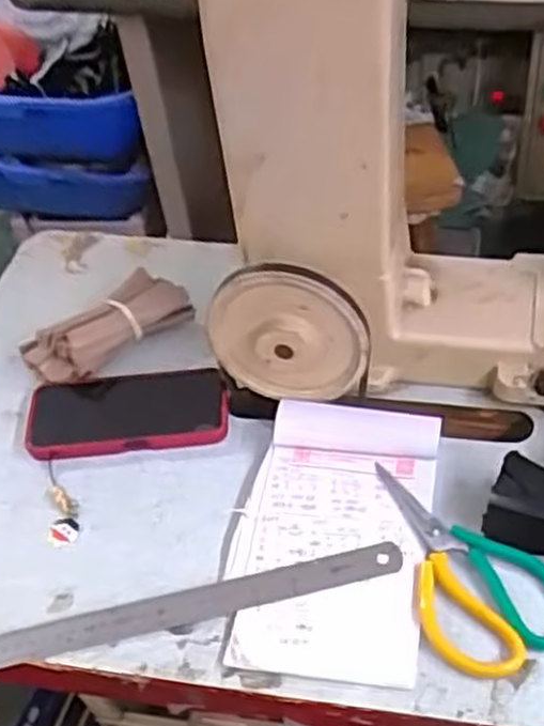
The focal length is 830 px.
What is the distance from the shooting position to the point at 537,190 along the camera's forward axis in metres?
1.716

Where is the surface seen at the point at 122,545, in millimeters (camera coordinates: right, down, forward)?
(-115, 143, 635)

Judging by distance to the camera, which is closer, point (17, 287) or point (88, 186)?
point (17, 287)

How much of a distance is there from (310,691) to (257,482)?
17.9 centimetres

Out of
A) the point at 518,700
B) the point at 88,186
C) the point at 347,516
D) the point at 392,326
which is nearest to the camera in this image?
the point at 518,700

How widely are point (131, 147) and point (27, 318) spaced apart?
0.999 metres

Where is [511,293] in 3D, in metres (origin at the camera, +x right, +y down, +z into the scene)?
(0.216, -0.058, 0.756)

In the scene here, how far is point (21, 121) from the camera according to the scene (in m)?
1.837

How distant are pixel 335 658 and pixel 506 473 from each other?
0.615ft

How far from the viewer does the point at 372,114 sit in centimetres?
58.0

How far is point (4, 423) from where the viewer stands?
2.460ft

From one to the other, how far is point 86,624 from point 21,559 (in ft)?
0.281

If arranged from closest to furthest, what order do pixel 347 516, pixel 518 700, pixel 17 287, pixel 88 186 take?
pixel 518 700
pixel 347 516
pixel 17 287
pixel 88 186

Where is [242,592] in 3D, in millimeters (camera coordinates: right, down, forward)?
(-22, 169, 587)

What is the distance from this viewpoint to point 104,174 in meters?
1.848

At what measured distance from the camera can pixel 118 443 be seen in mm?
702

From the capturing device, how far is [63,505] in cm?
66.9

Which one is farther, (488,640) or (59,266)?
(59,266)

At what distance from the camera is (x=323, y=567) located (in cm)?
59.5

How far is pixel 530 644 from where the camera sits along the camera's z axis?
53.1cm

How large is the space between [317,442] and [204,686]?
0.725ft

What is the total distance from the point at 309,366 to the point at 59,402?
0.769 feet

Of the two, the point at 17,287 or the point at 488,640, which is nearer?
the point at 488,640
